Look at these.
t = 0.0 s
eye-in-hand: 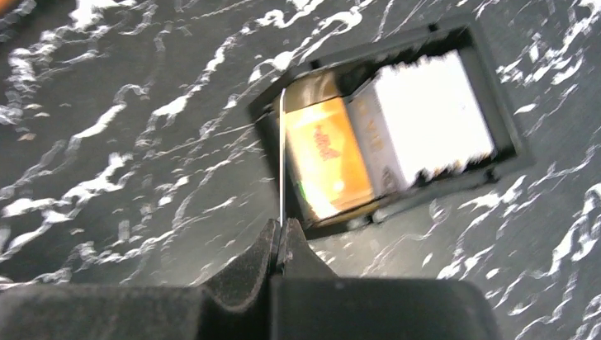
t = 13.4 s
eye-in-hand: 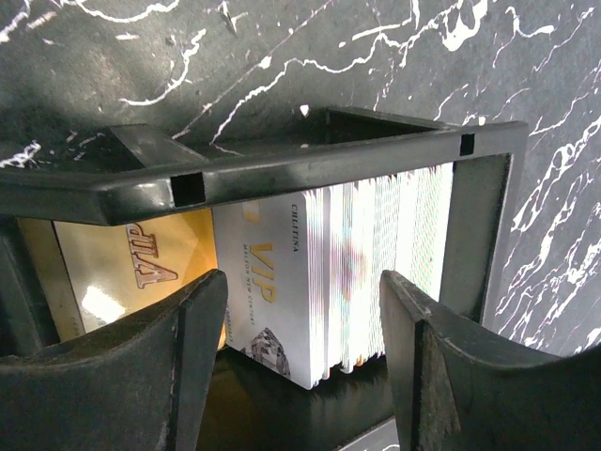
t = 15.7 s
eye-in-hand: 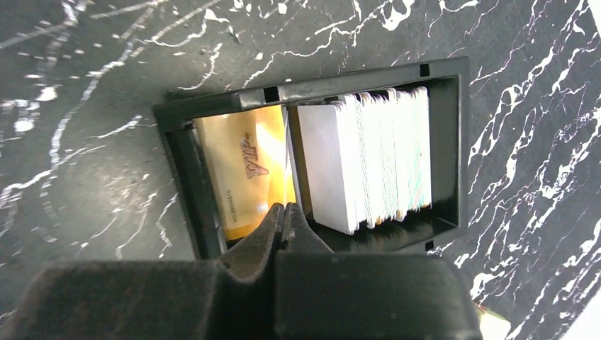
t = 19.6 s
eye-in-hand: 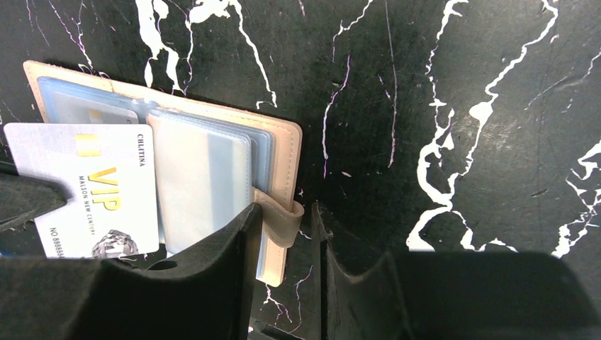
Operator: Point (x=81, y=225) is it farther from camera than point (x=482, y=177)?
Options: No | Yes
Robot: Yes
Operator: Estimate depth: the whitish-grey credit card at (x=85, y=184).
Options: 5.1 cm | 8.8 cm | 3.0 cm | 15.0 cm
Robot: 15.0 cm
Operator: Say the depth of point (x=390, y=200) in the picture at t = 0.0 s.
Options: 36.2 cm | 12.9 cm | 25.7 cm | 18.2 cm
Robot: 25.7 cm
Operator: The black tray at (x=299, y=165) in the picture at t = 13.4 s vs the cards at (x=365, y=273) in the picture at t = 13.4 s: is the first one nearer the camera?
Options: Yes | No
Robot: Yes
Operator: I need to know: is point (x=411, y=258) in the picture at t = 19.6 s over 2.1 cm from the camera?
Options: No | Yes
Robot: Yes
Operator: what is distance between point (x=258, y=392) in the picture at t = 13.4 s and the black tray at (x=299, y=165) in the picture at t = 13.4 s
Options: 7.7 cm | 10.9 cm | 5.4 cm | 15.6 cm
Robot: 10.9 cm
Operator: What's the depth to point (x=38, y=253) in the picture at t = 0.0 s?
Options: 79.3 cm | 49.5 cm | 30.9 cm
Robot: 30.9 cm
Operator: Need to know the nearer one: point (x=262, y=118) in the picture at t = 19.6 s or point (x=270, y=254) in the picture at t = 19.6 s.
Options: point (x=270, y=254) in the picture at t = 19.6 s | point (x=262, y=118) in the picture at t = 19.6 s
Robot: point (x=262, y=118) in the picture at t = 19.6 s
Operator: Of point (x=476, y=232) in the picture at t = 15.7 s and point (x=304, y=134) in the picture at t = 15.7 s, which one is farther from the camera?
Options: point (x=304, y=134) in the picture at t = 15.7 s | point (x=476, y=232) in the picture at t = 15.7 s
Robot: point (x=476, y=232) in the picture at t = 15.7 s
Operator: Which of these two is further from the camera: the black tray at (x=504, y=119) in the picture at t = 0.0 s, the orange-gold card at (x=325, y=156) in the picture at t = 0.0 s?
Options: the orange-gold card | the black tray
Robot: the orange-gold card
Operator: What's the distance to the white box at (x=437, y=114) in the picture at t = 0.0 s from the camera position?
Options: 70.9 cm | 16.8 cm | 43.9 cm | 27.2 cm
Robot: 27.2 cm
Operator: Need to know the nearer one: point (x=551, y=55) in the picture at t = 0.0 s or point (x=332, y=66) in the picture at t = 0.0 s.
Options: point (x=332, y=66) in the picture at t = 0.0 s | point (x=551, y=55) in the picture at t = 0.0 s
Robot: point (x=332, y=66) in the picture at t = 0.0 s
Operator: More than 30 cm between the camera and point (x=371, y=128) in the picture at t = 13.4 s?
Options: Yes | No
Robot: No
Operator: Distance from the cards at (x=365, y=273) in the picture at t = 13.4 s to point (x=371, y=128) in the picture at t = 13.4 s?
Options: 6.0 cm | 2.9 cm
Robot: 6.0 cm
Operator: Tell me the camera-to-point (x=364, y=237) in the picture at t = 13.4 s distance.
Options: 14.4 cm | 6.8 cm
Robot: 14.4 cm
